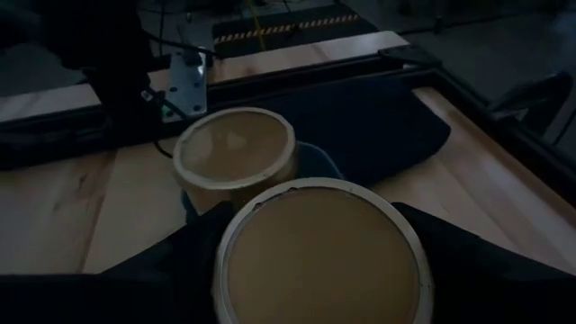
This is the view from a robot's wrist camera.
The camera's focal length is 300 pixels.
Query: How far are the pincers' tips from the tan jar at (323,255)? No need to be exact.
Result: Estimated at 3cm.
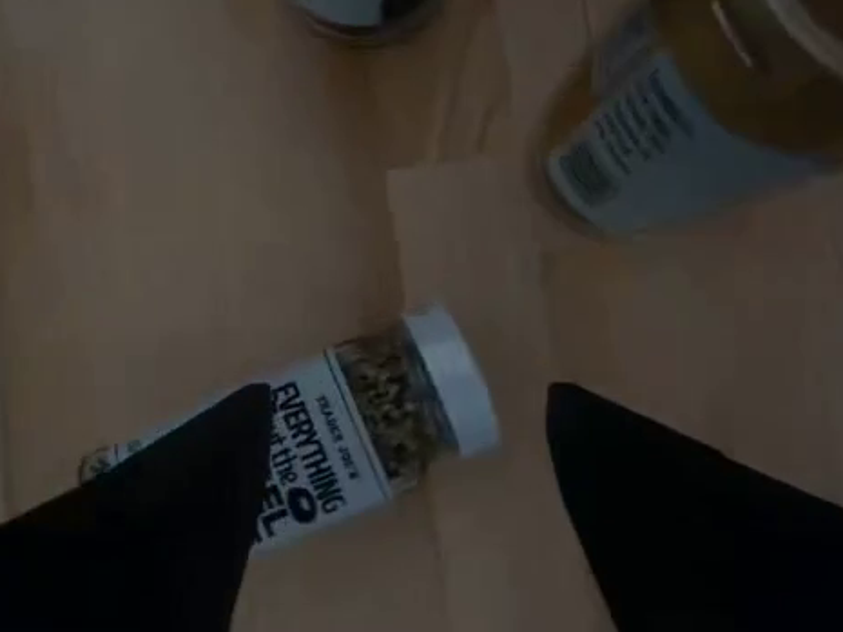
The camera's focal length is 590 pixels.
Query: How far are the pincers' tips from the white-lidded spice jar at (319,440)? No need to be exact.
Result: Estimated at 5cm.
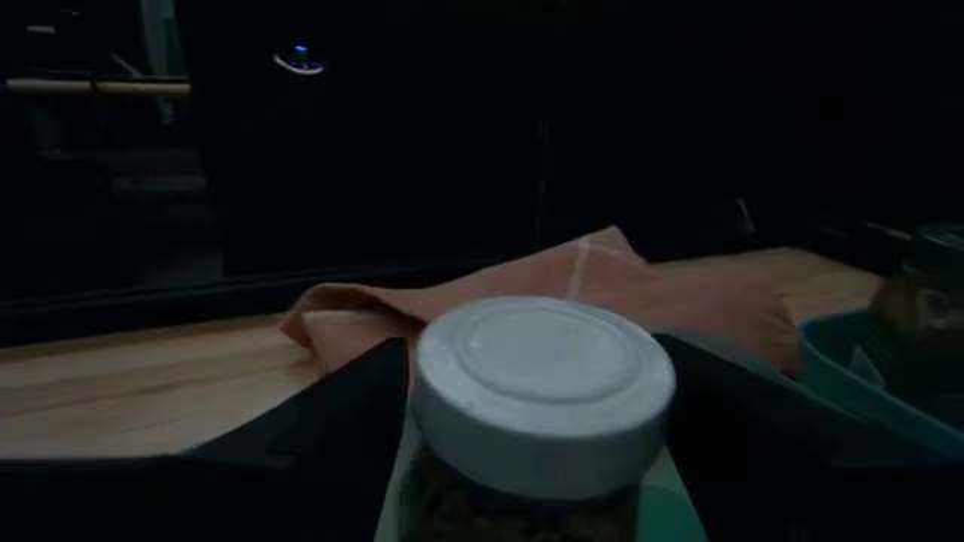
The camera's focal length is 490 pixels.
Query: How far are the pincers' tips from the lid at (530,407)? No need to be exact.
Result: Estimated at 4cm.
